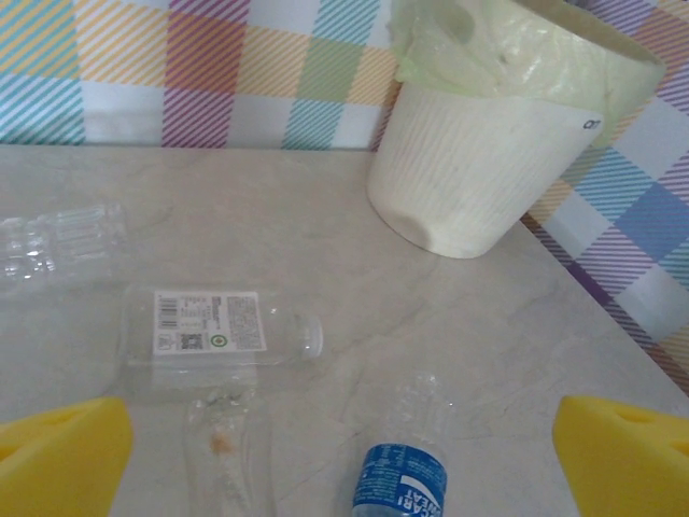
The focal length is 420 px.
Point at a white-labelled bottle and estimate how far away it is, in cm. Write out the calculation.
Position in the image: (215, 323)
Edges: (121, 341), (322, 341)
Apparent size = 322 - 121 = 201 px
Physical size ≈ 15.9 cm
Distance from the camera = focal length × physical size / apparent size = 420 × 15.9 / 201 = 33.2 cm
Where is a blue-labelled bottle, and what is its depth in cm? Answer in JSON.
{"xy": [403, 479], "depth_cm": 28.9}
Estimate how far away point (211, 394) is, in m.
0.343
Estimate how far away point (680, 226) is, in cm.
60.6
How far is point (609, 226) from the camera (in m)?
0.686
